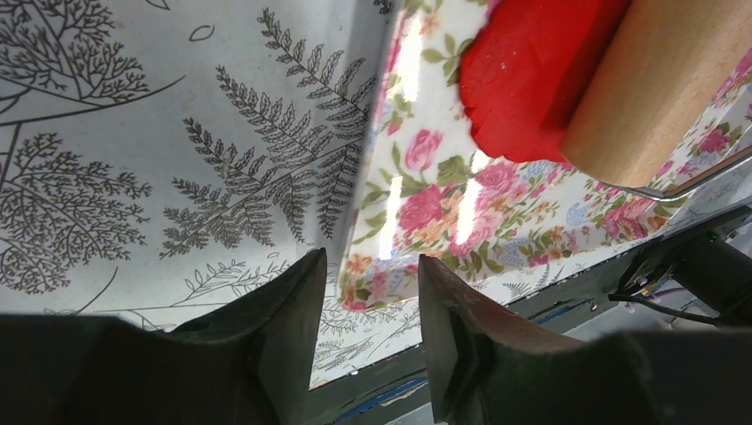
Prompt: Starting above the red dough, does the gripper need to move right in the image to reach the wooden roller?
Response: Yes.

Prompt: Suppose the image were accidentally flipped horizontally. Would the wooden roller then show up to the left or right of the red dough?
Response: Left.

